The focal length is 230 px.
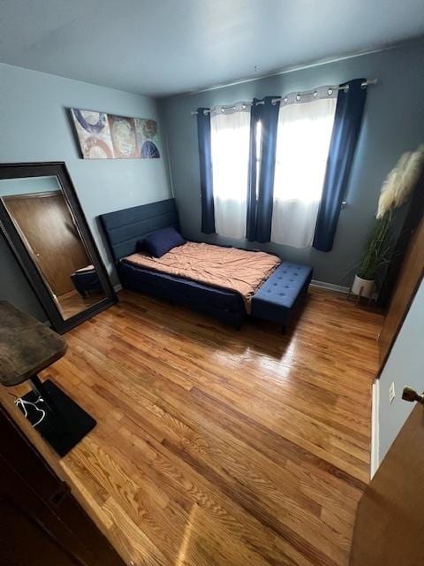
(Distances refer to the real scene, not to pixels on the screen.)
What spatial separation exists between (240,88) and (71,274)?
292 cm

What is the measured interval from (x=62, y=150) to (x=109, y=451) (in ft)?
9.21

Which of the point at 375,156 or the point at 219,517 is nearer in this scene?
the point at 219,517

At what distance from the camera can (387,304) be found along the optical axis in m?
2.54

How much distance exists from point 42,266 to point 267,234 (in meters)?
2.68

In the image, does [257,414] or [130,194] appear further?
[130,194]

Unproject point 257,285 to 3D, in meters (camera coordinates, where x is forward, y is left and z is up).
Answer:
(2.42, -0.48, -0.02)

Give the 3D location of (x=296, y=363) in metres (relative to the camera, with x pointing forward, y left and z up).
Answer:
(1.99, -0.74, -0.70)

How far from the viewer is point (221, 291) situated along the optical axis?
234cm

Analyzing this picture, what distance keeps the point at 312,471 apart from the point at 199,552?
27.5 inches

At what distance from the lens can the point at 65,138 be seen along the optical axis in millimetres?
2418

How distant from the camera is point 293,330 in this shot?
2348 mm

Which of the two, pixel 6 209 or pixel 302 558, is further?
pixel 6 209

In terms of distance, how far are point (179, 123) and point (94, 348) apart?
3187 mm

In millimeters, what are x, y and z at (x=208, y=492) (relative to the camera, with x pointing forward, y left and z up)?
(1245, 17, -1140)

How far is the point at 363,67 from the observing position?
6.88ft

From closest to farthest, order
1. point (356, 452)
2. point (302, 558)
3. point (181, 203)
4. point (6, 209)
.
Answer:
point (302, 558) < point (356, 452) < point (6, 209) < point (181, 203)

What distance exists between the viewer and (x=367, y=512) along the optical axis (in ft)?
3.05

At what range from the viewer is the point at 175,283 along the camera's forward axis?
8.60 feet

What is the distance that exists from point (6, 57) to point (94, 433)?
2.95 metres

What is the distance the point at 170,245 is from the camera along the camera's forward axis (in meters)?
3.37

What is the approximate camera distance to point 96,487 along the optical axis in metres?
1.28

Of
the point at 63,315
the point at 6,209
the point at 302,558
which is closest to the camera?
the point at 302,558
